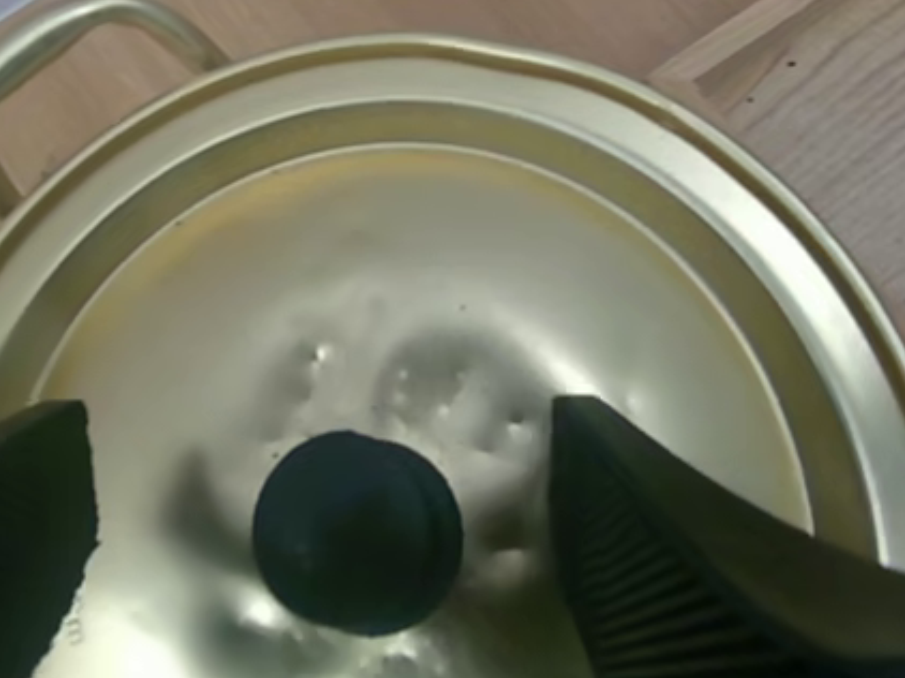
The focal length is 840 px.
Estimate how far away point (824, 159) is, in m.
0.206
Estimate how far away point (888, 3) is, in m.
0.217
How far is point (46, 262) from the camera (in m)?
0.147
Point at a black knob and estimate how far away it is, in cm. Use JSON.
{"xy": [359, 535], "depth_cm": 10.5}
